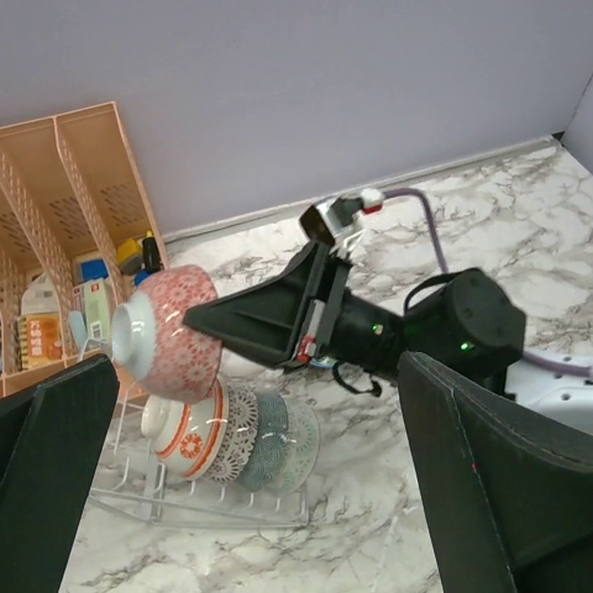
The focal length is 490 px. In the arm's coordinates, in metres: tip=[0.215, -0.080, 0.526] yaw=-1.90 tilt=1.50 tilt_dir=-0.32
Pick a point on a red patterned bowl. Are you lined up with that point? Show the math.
Red patterned bowl: at (171, 336)
Where the gripper would land if lowered vertically: (291, 574)
Gap right in the picture ≈ -0.079 m
Gap up in the picture ≈ 0.116 m
Picture right, in the arm's axes = (cos(yaw), sin(yaw)) = (cos(-1.90), sin(-1.90)) = (-0.323, -0.946)
Picture up, in the arm's axes = (-sin(yaw), cos(yaw)) = (0.946, -0.323)
Move = gap right · picture right + gap up · picture up = -0.079 · (-0.323, -0.946) + 0.116 · (0.946, -0.323) = (0.135, 0.037) m
New position = tip + move = (0.215, -0.080) + (0.135, 0.037) = (0.350, -0.043) m
Distance to move = √(0.135² + 0.037²) = 0.140 m
Lined up (within 0.02 m)? 0.140 ≥ 0.02, so no
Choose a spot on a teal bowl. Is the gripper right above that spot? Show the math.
Teal bowl: at (282, 440)
Where the gripper would land if lowered vertically: (291, 574)
Gap right in the picture ≈ -0.005 m
Gap up in the picture ≈ 0.109 m
Picture right, in the arm's axes = (cos(yaw), sin(yaw)) = (cos(-1.90), sin(-1.90)) = (-0.323, -0.946)
Picture up, in the arm's axes = (-sin(yaw), cos(yaw)) = (0.946, -0.323)
Move = gap right · picture right + gap up · picture up = -0.005 · (-0.323, -0.946) + 0.109 · (0.946, -0.323) = (0.105, -0.030) m
New position = tip + move = (0.215, -0.080) + (0.105, -0.030) = (0.320, -0.110) m
Distance to move = √(0.105² + (-0.030)²) = 0.109 m
Lined up (within 0.02 m)? 0.109 ≥ 0.02, so no
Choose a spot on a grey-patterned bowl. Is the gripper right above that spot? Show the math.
Grey-patterned bowl: at (239, 433)
Where the gripper would land if lowered vertically: (291, 574)
Gap right in the picture ≈ -0.047 m
Gap up in the picture ≈ 0.107 m
Picture right, in the arm's axes = (cos(yaw), sin(yaw)) = (cos(-1.90), sin(-1.90)) = (-0.323, -0.946)
Picture up, in the arm's axes = (-sin(yaw), cos(yaw)) = (0.946, -0.323)
Move = gap right · picture right + gap up · picture up = -0.047 · (-0.323, -0.946) + 0.107 · (0.946, -0.323) = (0.116, 0.010) m
New position = tip + move = (0.215, -0.080) + (0.116, 0.010) = (0.331, -0.070) m
Distance to move = √(0.116² + 0.010²) = 0.116 m
Lined up (within 0.02 m)? 0.116 ≥ 0.02, so no
